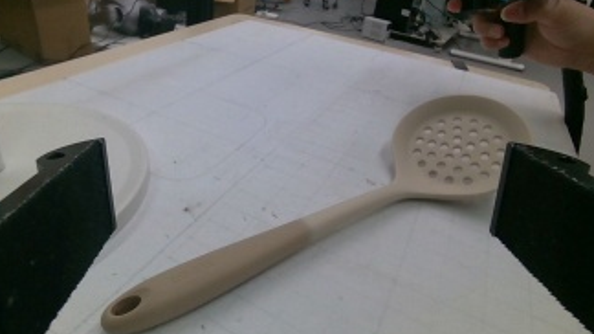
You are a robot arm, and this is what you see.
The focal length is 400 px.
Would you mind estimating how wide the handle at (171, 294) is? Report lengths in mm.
20 mm

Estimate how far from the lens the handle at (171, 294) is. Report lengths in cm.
20 cm

